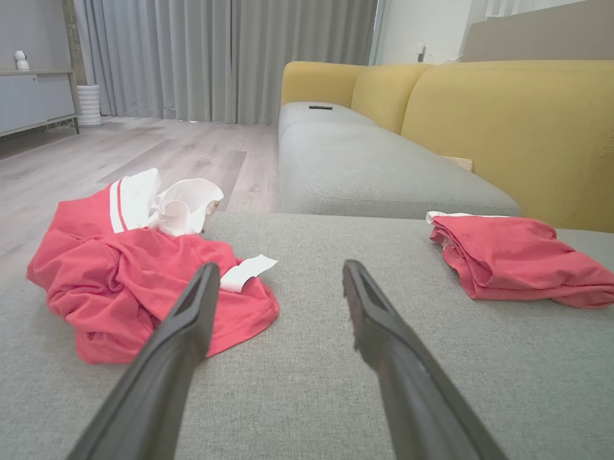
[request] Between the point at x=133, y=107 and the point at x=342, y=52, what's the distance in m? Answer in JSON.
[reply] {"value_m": 2.45}
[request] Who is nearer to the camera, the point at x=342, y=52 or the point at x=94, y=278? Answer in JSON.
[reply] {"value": "point at x=94, y=278"}
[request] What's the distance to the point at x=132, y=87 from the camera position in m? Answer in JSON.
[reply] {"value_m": 3.42}
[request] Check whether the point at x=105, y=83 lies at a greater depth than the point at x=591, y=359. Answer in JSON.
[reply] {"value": true}
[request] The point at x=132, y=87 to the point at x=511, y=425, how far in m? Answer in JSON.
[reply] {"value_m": 4.23}
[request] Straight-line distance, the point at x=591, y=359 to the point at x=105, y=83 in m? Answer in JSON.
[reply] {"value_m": 4.38}
